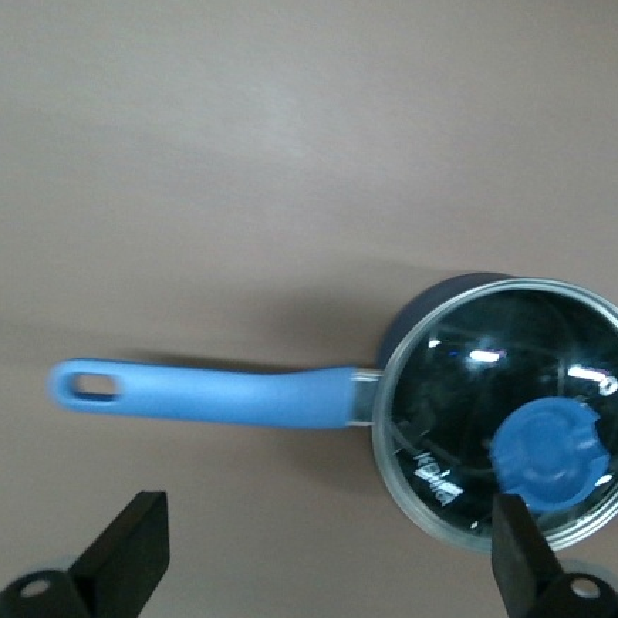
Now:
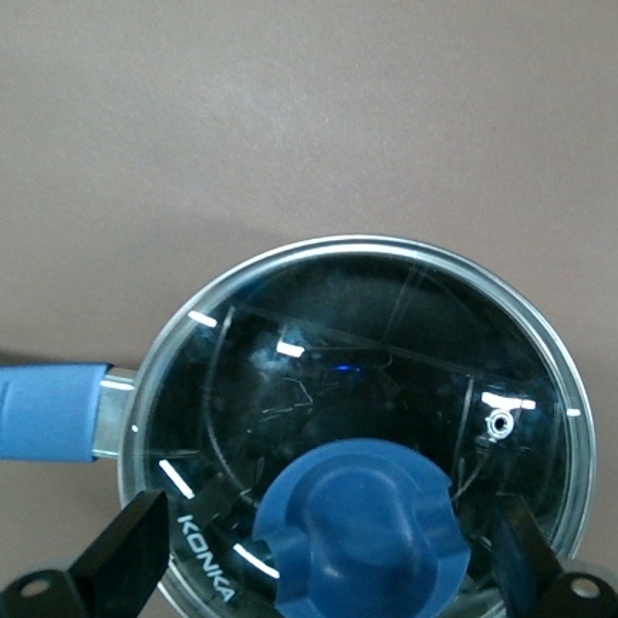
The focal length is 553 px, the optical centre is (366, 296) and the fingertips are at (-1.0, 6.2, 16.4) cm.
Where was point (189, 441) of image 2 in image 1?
[407, 412]
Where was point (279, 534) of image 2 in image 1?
[502, 454]
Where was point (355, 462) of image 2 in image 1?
[540, 411]
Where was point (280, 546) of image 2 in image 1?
[502, 460]
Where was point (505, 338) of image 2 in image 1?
[594, 334]
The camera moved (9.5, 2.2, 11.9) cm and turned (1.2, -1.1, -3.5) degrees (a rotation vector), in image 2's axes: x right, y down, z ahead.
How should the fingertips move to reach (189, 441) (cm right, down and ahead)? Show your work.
Same point in image 1: (407, 412)
Lens distortion: small
Corrected for the turn = (407, 412) rotated by (-1.2, 1.1, 3.5) degrees = (410, 427)
Shift in x = 410 − 189 = 221 px
Pixels from centre = 410 − 366 = 44 px
Depth = (focal length × move right − pixels from centre × move ahead) / shift = (553 × 9.5 − 44 × 11.9) / 221 = (5253.5 − 523.6) / 221 = 4729.9 / 221 = 21.4 cm
Right of the camera = (x − centre x) × depth / focal length = (189 − 366) × 21.4 / 553 = -6.8 cm
Down from the camera = (y − centre y) × depth / focal length = (441 − 296) × 21.4 / 553 = 5.6 cm
Offset = (right, down, depth) − fingertips = (-6.8, 5.6, 21.4) − (-1.0, 6.2, 16.4) = (-5.8, -0.6, 5.0) cm
Would closing now pinch that exact spot? no
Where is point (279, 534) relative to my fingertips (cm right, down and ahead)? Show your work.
Same point in image 1: (502, 454)
Lens distortion: small
Corrected for the turn = (502, 454) rotated by (-1.2, 1.1, 3.5) degrees = (504, 476)
Shift in x = 504 − 279 = 225 px
Pixels from centre = 504 − 366 = 138 px
Depth = (focal length × move right − pixels from centre × move ahead) / shift = (553 × 9.5 − 138 × 11.9) / 225 = (5253.5 − 1642.2) / 225 = 3611.3 / 225 = 16.1 cm
Right of the camera = (x − centre x) × depth / focal length = (279 − 366) × 16.1 / 553 = -2.5 cm
Down from the camera = (y − centre y) × depth / focal length = (534 − 296) × 16.1 / 553 = 6.9 cm
Offset = (right, down, depth) − fingertips = (-2.5, 6.9, 16.1) − (-1.0, 6.2, 16.4) = (-1.5, 0.7, -0.3) cm
Would closing now pinch that exact spot? yes
